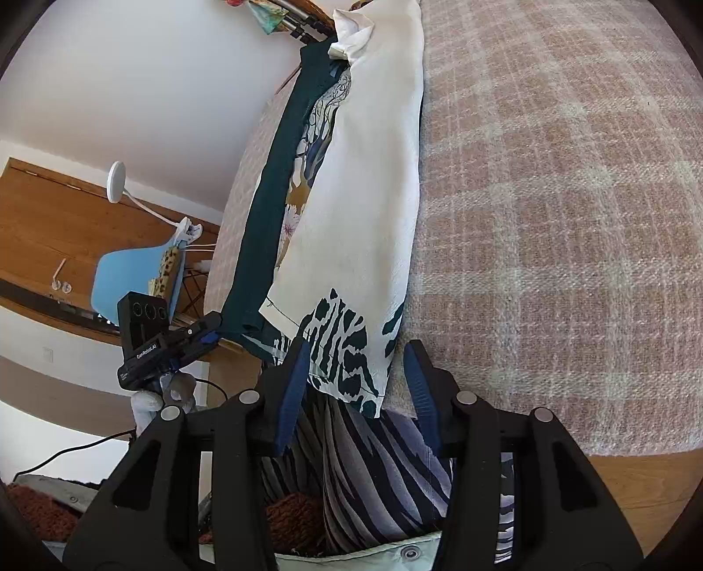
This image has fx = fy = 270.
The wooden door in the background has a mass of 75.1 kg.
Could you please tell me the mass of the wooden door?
The wooden door has a mass of 75.1 kg.

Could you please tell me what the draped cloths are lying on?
On the pinkish plaid cover

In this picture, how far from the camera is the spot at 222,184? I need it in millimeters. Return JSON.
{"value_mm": 1265}

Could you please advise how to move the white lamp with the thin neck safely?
Please hold it by its base or clamp and avoid pulling on the thin neck.

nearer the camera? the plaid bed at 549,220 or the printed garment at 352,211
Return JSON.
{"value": "plaid bed"}

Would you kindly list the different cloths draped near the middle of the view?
There is a cream cloth with a dark green pattern at its end, a dark green cloth, and a multicoloured patterned cloth.

